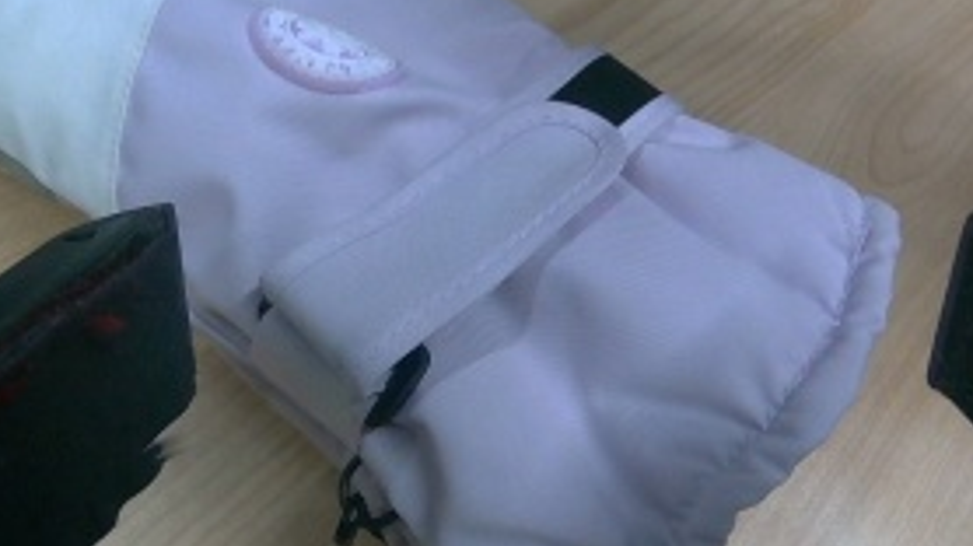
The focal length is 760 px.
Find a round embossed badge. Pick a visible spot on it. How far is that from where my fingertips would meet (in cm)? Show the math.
Where the fingertips would meet: pixel (555, 260), depth ≈ 11.4 cm
Round embossed badge: pixel (316, 57), depth ≈ 14.6 cm
Ahead = object depth − fingertip depth = 14.6 − 11.4 = 3.2 cm
Right of the fingertips ≈ -4.3 cm
Down from the fingertips ≈ -3.7 cm
Straight-line distance = √(ahead² + right² + down²) = √(3.2² + (-4.3)² + (-3.7)²) = 6.5 cm
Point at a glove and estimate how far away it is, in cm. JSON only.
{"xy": [537, 288], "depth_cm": 13.2}
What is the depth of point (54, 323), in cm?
6.3
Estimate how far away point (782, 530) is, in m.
0.182
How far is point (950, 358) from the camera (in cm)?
8.9
